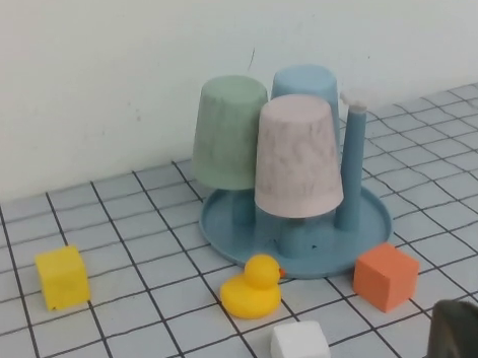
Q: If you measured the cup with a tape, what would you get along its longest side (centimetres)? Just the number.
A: 10.3
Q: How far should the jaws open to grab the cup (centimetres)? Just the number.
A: 6.7
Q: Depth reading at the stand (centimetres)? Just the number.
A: 61.3
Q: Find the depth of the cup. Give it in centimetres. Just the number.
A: 48.7
